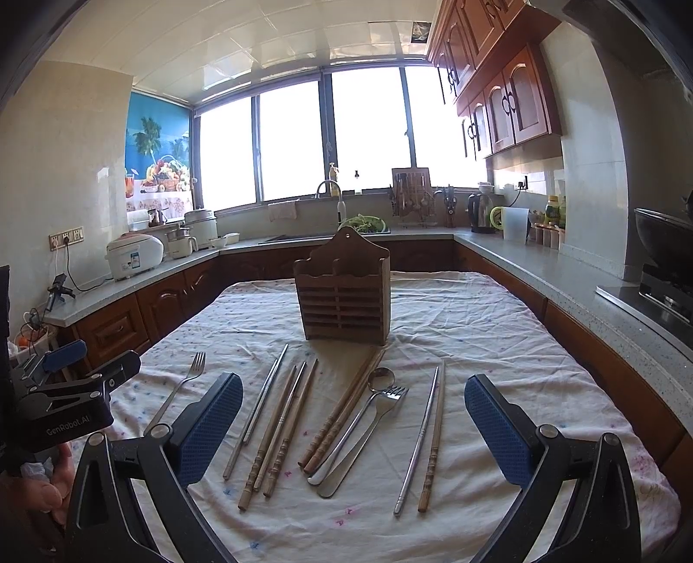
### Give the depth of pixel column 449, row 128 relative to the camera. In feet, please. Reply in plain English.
The picture puts pixel column 449, row 128 at a depth of 5.8 ft.

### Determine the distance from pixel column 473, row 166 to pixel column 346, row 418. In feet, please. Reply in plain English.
The distance of pixel column 473, row 166 from pixel column 346, row 418 is about 7.1 ft.

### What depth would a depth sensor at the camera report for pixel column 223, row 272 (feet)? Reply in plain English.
Pixel column 223, row 272 appears at a camera distance of 5.2 ft.

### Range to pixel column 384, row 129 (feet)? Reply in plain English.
The camera sees pixel column 384, row 129 at a depth of 6.0 ft.

